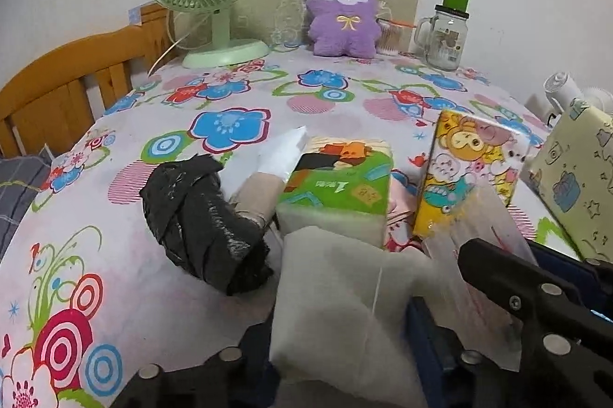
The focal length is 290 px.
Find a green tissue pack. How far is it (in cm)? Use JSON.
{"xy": [341, 185], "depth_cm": 13.8}
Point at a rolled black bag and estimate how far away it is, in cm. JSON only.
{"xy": [203, 218], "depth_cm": 11.6}
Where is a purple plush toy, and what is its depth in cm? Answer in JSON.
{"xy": [343, 20], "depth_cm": 41.5}
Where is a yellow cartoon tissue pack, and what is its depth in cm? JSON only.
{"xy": [467, 168], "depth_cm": 13.6}
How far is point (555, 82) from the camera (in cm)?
55.1
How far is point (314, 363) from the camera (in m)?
0.080
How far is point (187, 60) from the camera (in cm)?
39.0
